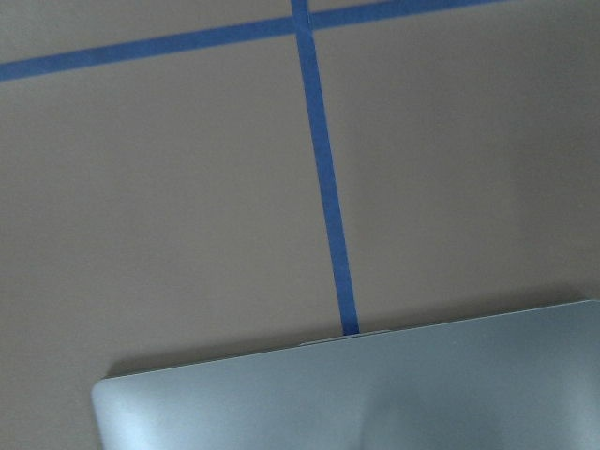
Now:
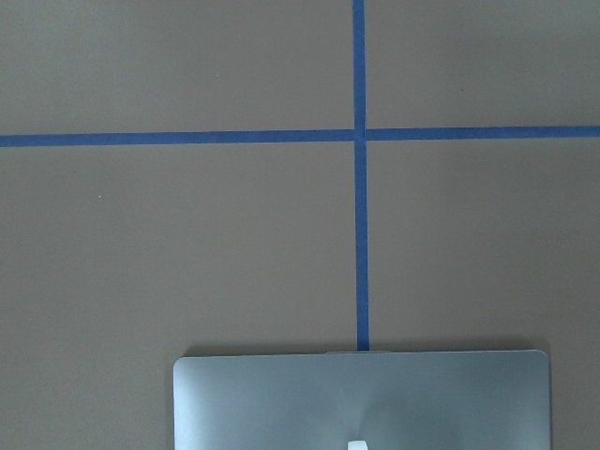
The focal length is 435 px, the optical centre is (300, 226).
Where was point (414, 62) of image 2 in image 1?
out of view
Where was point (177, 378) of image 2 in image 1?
[99, 408]
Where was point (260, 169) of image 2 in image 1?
[168, 100]
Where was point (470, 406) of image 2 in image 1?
[506, 388]
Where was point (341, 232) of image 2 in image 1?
[298, 175]
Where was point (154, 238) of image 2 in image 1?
[36, 221]
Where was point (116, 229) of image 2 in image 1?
out of view
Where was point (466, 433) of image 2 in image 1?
[504, 424]
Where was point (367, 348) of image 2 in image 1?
[356, 330]
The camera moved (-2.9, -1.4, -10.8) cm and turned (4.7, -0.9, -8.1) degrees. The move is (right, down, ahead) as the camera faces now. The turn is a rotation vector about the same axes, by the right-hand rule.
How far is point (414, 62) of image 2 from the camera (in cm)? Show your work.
Same point in image 1: out of view, so can't triangulate
Depth ≈ 36.7 cm
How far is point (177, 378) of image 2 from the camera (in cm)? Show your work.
Same point in image 1: (99, 408)
Lens distortion: small
Without the rotation = (99, 408) rotated by (-4.7, 0.9, 8.1) degrees = (73, 419)
Parallax in x = 73 - 177 = -104 px
Pixels from centre = 73 - 300 = -227 px
Depth = (focal length · move right - pixels from centre · move ahead) / parallax = (435 · (-2.9) - (-227) · (-10.8)) / (-104) = (-1261.5 - 2451.6) / (-104) = -3713.1 / (-104) = 35.7 cm
